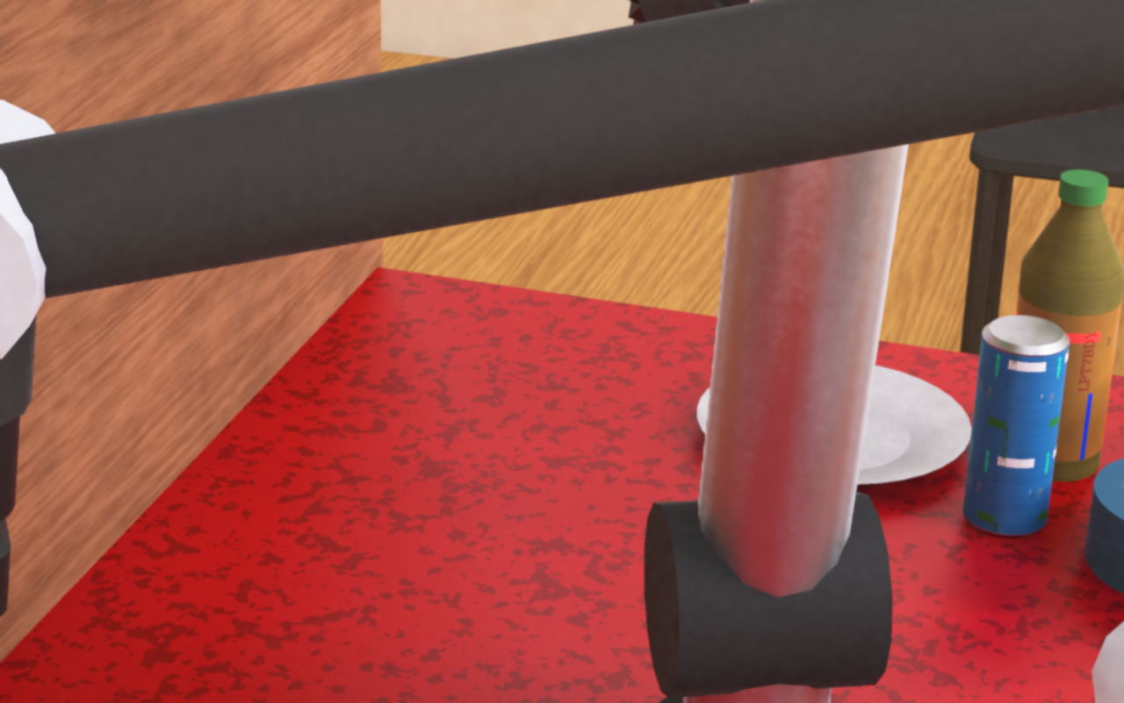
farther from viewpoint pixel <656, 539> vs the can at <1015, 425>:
The can at <1015, 425>.
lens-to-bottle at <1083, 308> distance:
1.54 m.
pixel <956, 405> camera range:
1.66 m.
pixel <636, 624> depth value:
1.42 m.
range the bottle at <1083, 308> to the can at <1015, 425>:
0.11 m.
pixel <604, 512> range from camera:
1.54 m.
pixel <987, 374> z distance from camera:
1.49 m.
